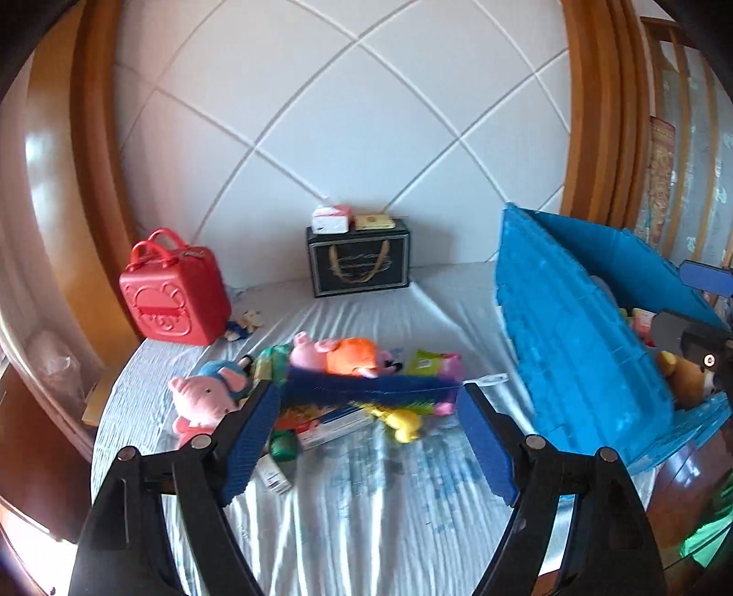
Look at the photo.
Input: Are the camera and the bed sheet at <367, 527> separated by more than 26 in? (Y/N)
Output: N.
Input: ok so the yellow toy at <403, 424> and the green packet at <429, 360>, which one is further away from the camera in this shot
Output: The green packet.
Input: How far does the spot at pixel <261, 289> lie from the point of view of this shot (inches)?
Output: 33.0 in.
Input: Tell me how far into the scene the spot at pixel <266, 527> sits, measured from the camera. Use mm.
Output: 308 mm.
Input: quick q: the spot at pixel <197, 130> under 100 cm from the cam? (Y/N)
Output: Y.
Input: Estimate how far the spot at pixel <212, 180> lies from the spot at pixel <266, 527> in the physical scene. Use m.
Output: 0.827 m.
